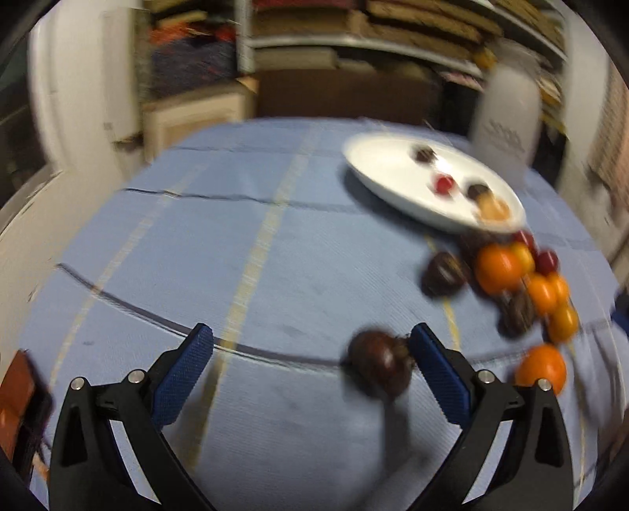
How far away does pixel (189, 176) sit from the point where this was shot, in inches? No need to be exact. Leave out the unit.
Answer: 12
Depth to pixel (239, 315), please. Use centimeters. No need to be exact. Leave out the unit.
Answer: 16
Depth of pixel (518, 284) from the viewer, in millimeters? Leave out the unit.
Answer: 147
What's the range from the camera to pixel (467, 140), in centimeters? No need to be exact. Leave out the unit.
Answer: 52
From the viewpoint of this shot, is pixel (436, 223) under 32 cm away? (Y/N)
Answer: Y.
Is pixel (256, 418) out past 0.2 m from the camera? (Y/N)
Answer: N.
